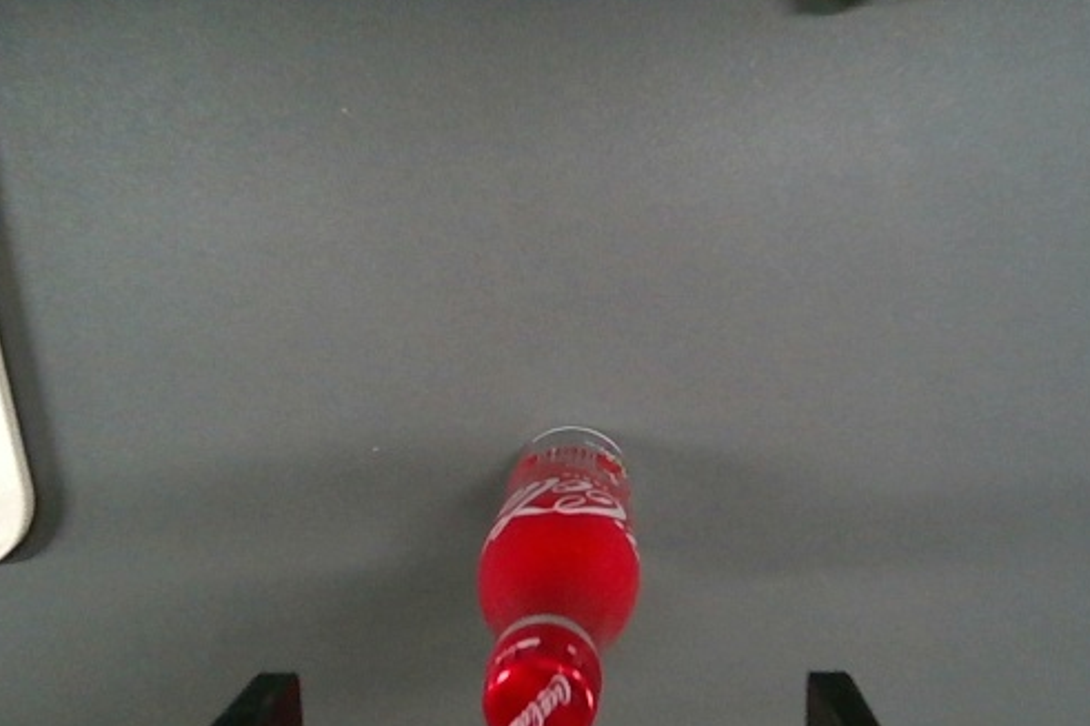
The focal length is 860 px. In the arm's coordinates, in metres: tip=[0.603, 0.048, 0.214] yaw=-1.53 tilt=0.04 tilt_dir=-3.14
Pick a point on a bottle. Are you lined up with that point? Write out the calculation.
Bottle: pixel (556, 576)
Where the gripper would land: (566, 524)
Error right in the picture ≈ -0.002 m
Error up in the picture ≈ -0.008 m
Picture right, in the arm's axes = (cos(yaw), sin(yaw)) = (cos(-1.53), sin(-1.53)) = (0.041, -0.999)
Picture up, in the arm's axes = (-sin(yaw), cos(yaw)) = (0.999, 0.041)
Move = error right × picture right + error up × picture up = -0.002 × (0.041, -0.999) + (-0.008) × (0.999, 0.041) = (-0.008, 0.002) m
New position = tip + move = (0.603, 0.048) + (-0.008, 0.002) = (0.595, 0.050) m
Length of the move = √((-0.008)² + 0.002²) = 0.008 m
Lined up (within 0.02 m)? 0.008 < 0.02, so yes
